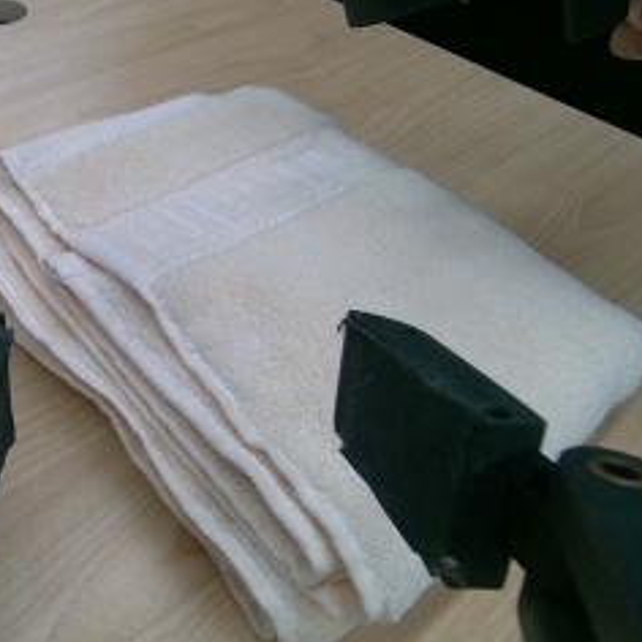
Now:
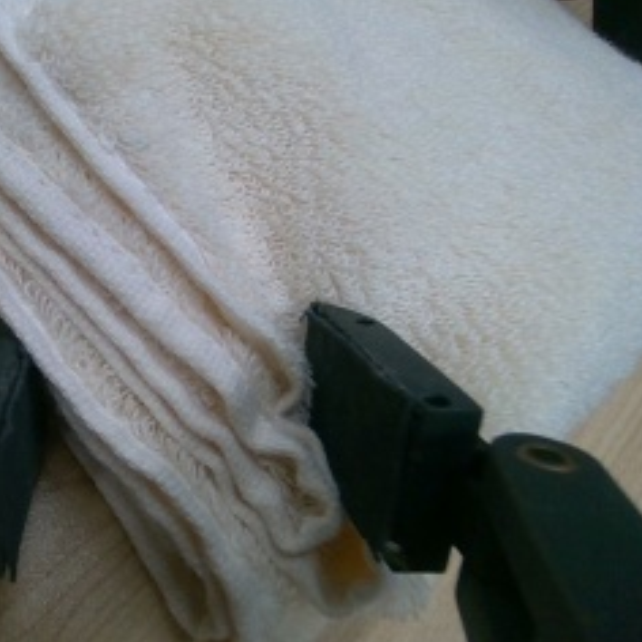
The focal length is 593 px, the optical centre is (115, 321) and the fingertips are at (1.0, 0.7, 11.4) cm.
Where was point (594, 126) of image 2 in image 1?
[516, 329]
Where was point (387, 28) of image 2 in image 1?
[375, 272]
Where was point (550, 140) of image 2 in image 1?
[484, 338]
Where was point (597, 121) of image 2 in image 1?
[518, 325]
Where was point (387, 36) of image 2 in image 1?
[374, 278]
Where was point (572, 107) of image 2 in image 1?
[501, 317]
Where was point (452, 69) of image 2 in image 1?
[417, 297]
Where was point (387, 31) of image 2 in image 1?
[374, 274]
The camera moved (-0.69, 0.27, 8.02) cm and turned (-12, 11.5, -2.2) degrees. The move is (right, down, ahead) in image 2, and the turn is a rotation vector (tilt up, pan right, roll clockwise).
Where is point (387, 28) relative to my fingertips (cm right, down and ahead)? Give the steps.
Same point in image 1: (375, 272)
Lens distortion: small
With the camera's turn undone = (375, 272) rotated by (12, -11.5, 2.2) degrees = (253, 158)
Disparity in x = 253 - 387 = -134 px
Pixels from centre = 253 - 115 = 138 px
Depth = (focal length * move right - pixels from centre * move ahead) / disparity = (593 * (-0.69) - 138 * 8.02) / (-134) = (-409.17 - 1106.76) / (-134) = -1515.93 / (-134) = 11.3 cm
Right of the camera: about 5.3 cm
Down from the camera: about -5.7 cm
Offset = (right, down, depth) - fingertips = (5.3, -5.7, 11.3) - (1.0, 0.7, 11.4) = (4.3, -6.4, -0.1) cm
Would the fingertips close on that exact spot? no
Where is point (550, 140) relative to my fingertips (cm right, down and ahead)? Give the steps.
Same point in image 1: (484, 338)
Lens distortion: small
With the camera's turn undone = (484, 338) rotated by (12, -11.5, 2.2) degrees = (340, 228)
Disparity in x = 340 - 550 = -210 px
Pixels from centre = 340 - 115 = 225 px
Depth = (focal length * move right - pixels from centre * move ahead) / disparity = (593 * (-0.69) - 225 * 8.02) / (-210) = (-409.17 - 1804.5) / (-210) = -2213.67 / (-210) = 10.5 cm
Right of the camera = (x - centre x) * depth / focal length = (550 - 115) * 10.5 / 593 = 7.7 cm
Down from the camera = (y - centre y) * depth / focal length = (140 - 321) * 10.5 / 593 = -3.2 cm
Offset = (right, down, depth) - fingertips = (7.7, -3.2, 10.5) - (1.0, 0.7, 11.4) = (6.7, -3.9, -0.9) cm
Would the fingertips close on that exact spot? no
